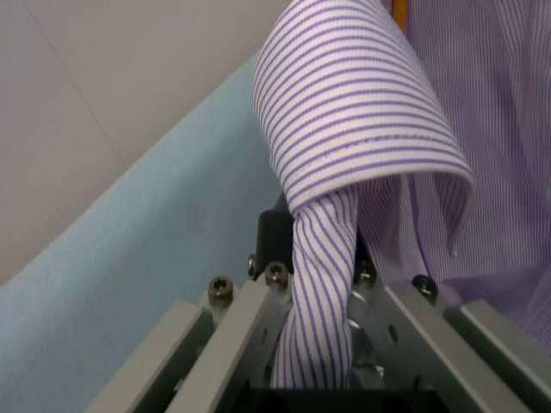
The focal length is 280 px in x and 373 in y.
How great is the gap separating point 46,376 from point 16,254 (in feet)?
0.456

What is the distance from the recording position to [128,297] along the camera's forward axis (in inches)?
14.30

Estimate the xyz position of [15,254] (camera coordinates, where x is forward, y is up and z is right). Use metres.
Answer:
(0.371, -0.045, -0.344)

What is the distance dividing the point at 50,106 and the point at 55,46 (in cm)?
5.7

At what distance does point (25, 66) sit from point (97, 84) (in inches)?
3.03

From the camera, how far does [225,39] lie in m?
0.507

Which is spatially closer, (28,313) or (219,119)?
(28,313)

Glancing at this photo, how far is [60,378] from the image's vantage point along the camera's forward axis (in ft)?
1.074

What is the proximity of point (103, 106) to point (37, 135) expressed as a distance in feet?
0.278

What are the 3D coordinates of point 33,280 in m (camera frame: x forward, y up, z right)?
(0.328, -0.063, -0.284)

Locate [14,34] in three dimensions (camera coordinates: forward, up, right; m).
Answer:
(0.324, 0.152, -0.301)

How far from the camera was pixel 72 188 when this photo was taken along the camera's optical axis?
0.400 m

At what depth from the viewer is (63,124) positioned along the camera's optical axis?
1.231 feet

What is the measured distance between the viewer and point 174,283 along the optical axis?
0.401m

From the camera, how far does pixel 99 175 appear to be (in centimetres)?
42.1

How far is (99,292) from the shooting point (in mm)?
342

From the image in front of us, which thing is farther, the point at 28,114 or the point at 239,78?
the point at 239,78

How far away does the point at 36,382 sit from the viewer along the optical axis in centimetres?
31.5

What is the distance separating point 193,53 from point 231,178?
0.591 ft

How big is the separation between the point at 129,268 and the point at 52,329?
0.092m
